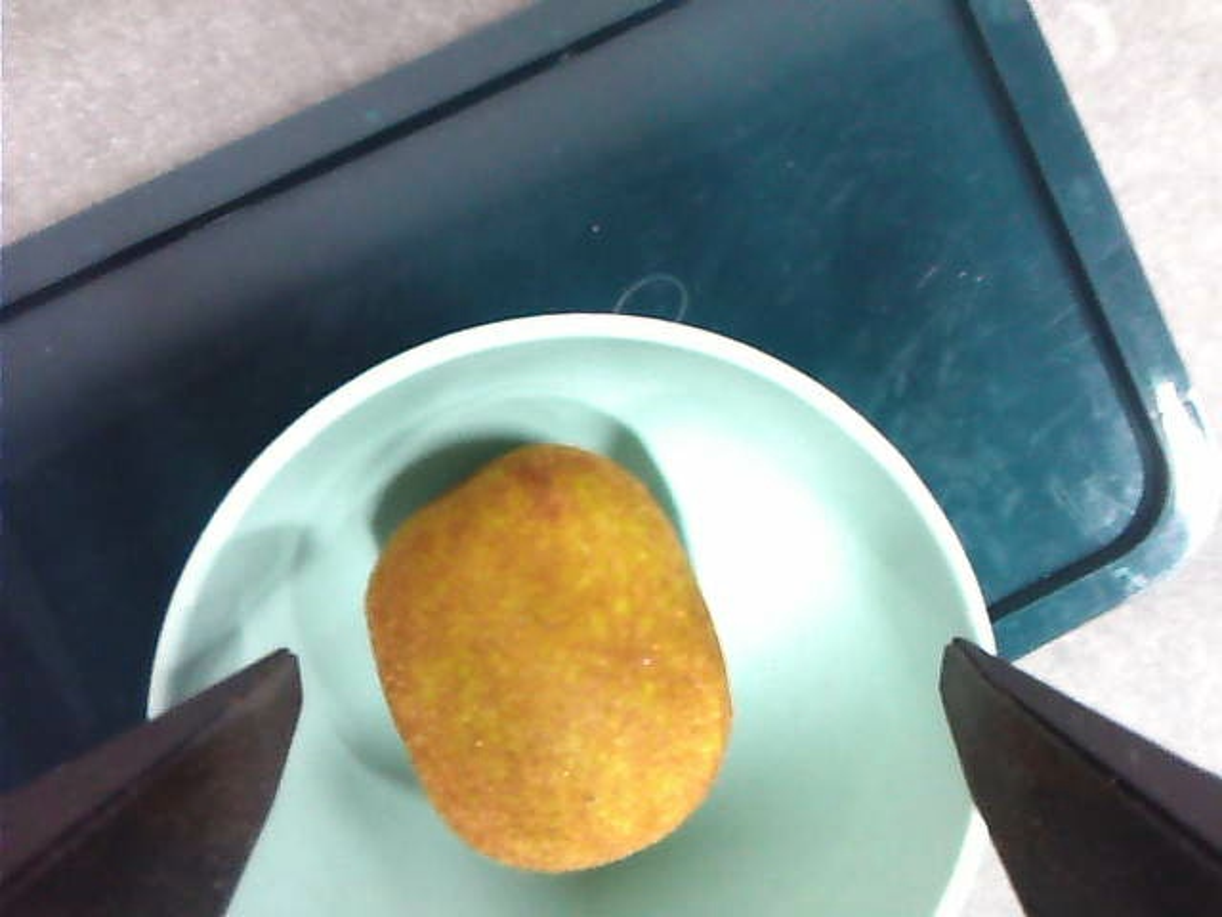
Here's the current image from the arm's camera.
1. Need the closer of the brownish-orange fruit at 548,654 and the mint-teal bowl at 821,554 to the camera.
the brownish-orange fruit
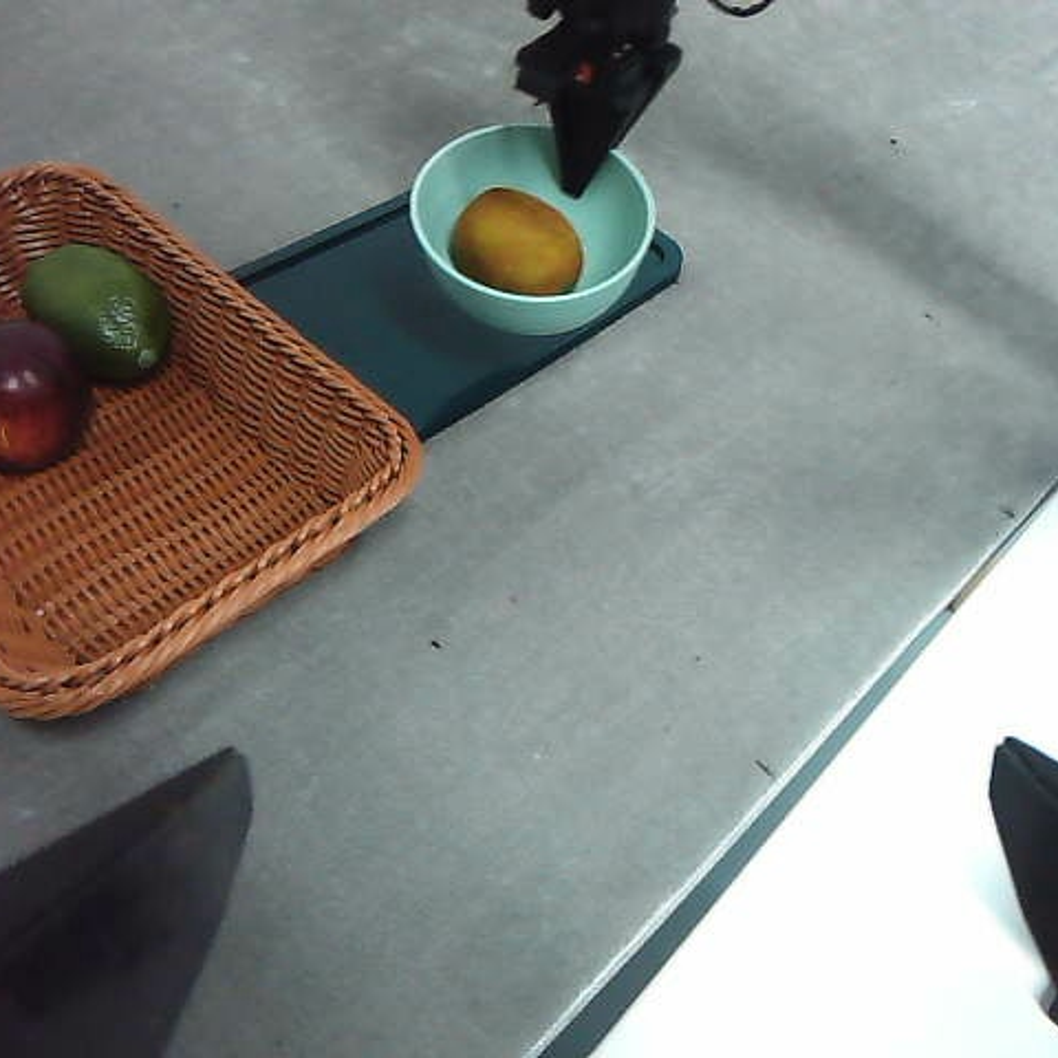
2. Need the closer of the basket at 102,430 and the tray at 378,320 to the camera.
the basket
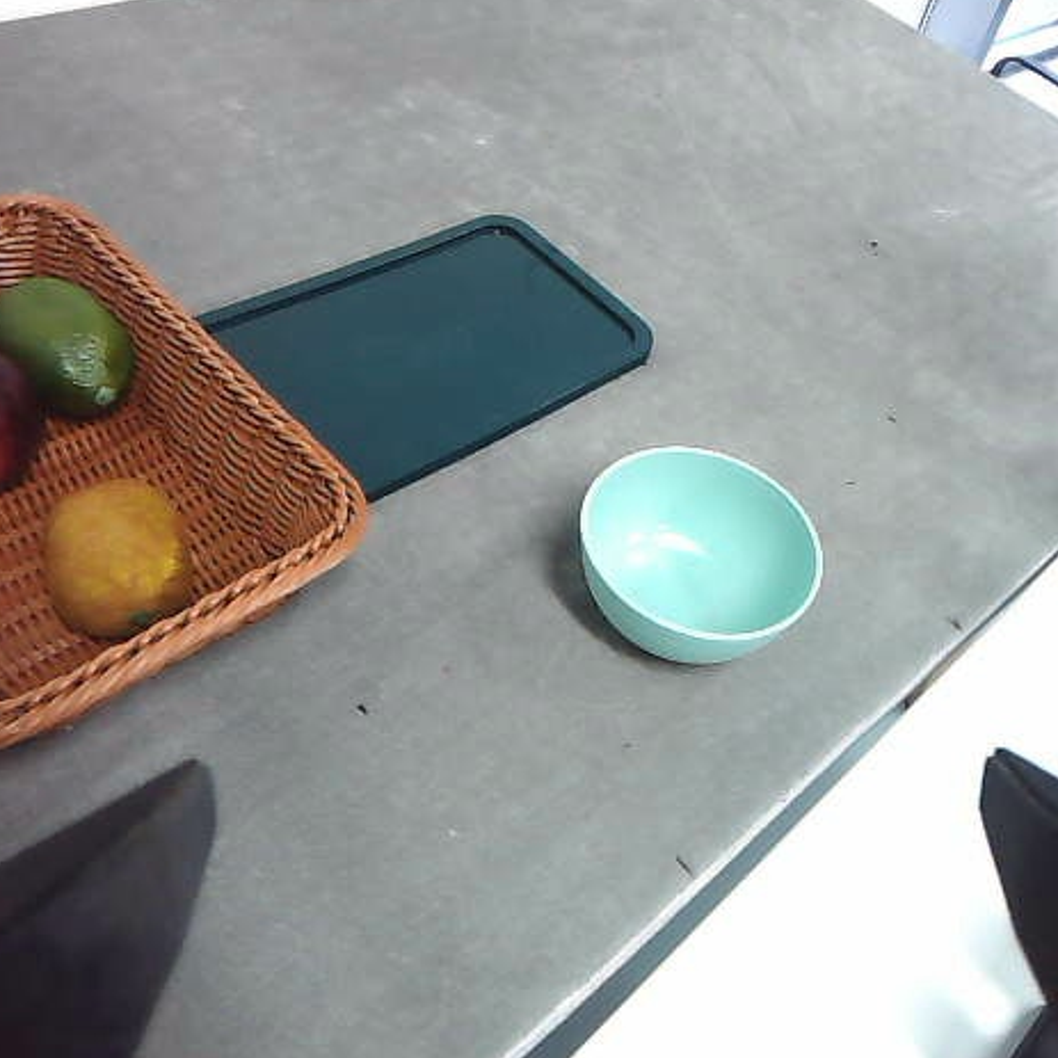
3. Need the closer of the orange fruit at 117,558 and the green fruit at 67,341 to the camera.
the orange fruit
